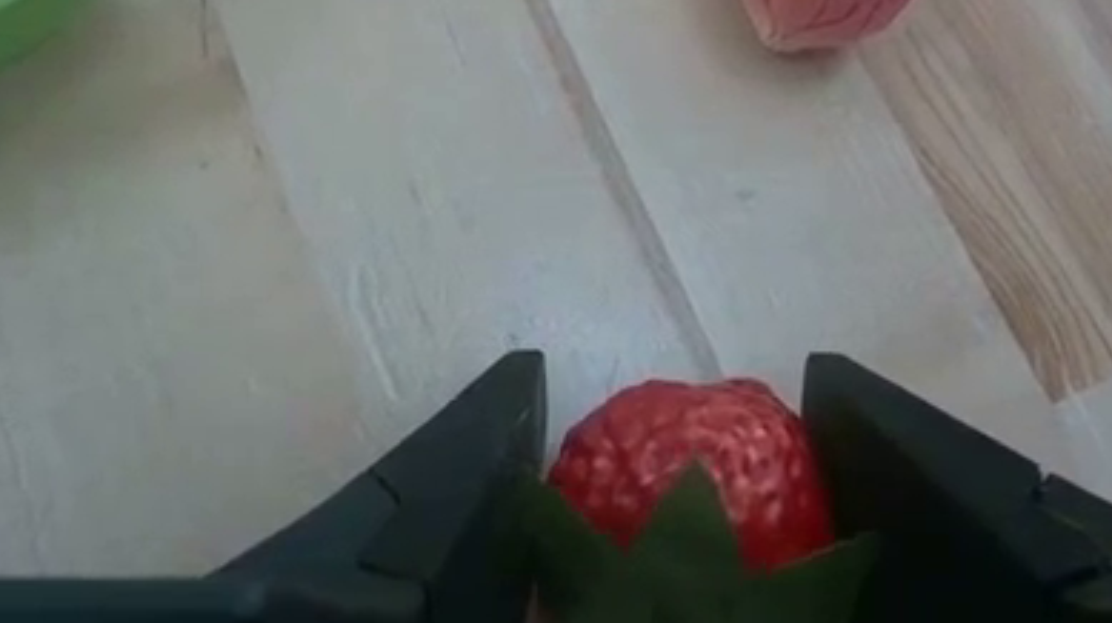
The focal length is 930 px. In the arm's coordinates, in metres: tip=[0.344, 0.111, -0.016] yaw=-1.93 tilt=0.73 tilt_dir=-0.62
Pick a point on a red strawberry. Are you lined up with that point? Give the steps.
Red strawberry: pixel (681, 452)
Going straight down, the gripper lands at: (678, 390)
Offset right in the image ≈ -0.006 m
Offset up in the image ≈ -0.009 m
Image right, in the arm's axes = (cos(yaw), sin(yaw)) = (cos(-1.93), sin(-1.93)) = (-0.352, -0.936)
Image up, in the arm's axes = (-sin(yaw), cos(yaw)) = (0.936, -0.352)
Move = offset right × image right + offset up × image up = -0.006 × (-0.352, -0.936) + (-0.009) × (0.936, -0.352) = (-0.006, 0.009) m
New position = tip + move = (0.344, 0.111) + (-0.006, 0.009) = (0.338, 0.120) m
Distance to move = √((-0.006)² + 0.009²) = 0.011 m
Lined up (within 0.02 m)? 0.011 < 0.02, so yes
